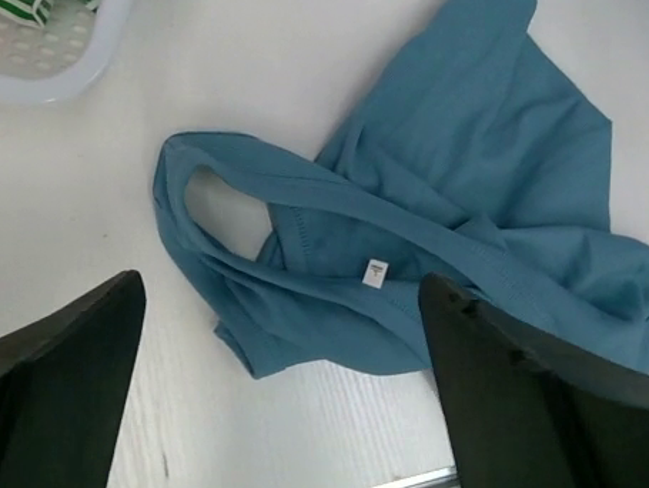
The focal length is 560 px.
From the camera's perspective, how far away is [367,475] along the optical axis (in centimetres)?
35.1

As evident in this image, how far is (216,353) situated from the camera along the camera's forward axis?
0.34m

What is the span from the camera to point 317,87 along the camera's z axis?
36.1 cm

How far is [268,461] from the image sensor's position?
342 mm

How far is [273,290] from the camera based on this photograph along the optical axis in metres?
0.33

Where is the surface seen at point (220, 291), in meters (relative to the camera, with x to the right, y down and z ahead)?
(-0.062, 0.028, 0.332)

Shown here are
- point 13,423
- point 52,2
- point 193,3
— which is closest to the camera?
point 13,423

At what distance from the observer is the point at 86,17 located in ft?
1.10

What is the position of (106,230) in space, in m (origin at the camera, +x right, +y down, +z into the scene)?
(-0.133, -0.008, 0.333)

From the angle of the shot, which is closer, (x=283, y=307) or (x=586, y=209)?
(x=283, y=307)

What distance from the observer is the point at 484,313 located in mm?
114

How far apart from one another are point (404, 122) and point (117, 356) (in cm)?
27.5

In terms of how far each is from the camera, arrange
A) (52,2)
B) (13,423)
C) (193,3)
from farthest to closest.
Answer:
1. (193,3)
2. (52,2)
3. (13,423)

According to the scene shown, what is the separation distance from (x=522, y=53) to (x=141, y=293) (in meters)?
0.33

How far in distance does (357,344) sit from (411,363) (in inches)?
1.39

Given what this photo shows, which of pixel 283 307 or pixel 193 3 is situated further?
pixel 193 3

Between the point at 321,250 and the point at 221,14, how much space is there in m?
0.17

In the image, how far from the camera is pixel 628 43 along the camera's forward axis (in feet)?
1.32

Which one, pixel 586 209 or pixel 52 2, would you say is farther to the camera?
pixel 586 209

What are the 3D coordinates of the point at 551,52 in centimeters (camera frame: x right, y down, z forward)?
(16.0, -13.6, 39.2)

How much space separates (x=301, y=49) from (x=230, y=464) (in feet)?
0.87

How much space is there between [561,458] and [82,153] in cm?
32.5

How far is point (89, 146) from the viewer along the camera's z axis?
334 millimetres
